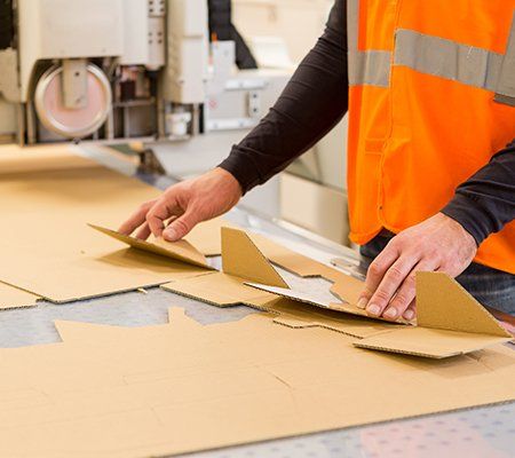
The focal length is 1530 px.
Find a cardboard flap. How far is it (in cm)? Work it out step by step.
Position in the image: (428, 342)
Endpoints: (354, 342), (507, 340)
Span in pixels = √((507 − 354)² + (342 − 340)²) = 153 px
Actual span ≈ 18.8 cm
Distance = focal length × actual span ÷ span in pixels = 1530 × 18.8 ÷ 153 = 188.0 cm
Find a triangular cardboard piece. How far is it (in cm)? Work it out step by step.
Position in the image: (160, 247)
Endpoints: (88, 224), (211, 268)
Span in pixels = √((211 − 88)² + (268 − 224)²) = 131 px
Actual span ≈ 19.5 cm
Distance = focal length × actual span ÷ span in pixels = 1530 × 19.5 ÷ 131 = 227.7 cm
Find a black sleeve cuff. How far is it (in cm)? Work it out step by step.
Position in the image: (470, 216)
Endpoints: (451, 200), (489, 234)
Span in pixels = √((489 − 451)² + (234 − 200)²) = 51 px
Actual span ≈ 6.6 cm
Distance = focal length × actual span ÷ span in pixels = 1530 × 6.6 ÷ 51 = 198.0 cm
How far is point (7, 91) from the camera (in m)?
2.91
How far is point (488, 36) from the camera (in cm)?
212.3
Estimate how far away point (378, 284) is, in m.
1.99
